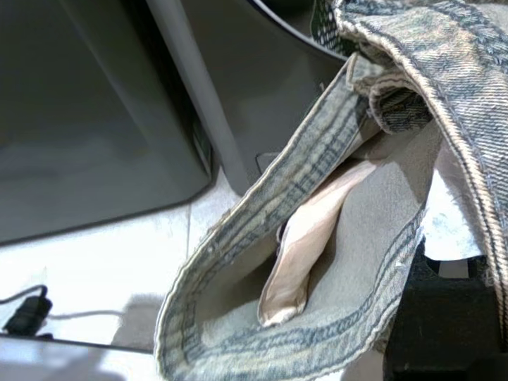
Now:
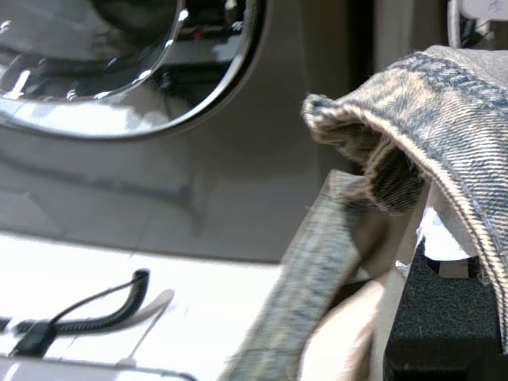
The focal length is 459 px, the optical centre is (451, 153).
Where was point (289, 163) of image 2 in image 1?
[81, 105]
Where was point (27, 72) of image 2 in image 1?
out of view
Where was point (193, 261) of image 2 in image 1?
[21, 248]
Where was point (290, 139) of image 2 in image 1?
[69, 76]
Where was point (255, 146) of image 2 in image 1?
[29, 94]
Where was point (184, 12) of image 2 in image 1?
out of view
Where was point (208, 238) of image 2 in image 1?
[26, 216]
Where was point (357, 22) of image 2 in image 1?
out of view
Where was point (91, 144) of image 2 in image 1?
out of view
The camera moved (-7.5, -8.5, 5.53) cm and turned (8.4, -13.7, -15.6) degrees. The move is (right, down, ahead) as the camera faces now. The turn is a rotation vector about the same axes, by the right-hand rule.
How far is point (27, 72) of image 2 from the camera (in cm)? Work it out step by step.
Same point in image 1: out of view, so can't triangulate
Estimated depth ≈ 48.7 cm
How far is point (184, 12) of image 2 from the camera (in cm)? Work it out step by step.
Same point in image 1: out of view, so can't triangulate
Estimated depth ≈ 43.4 cm
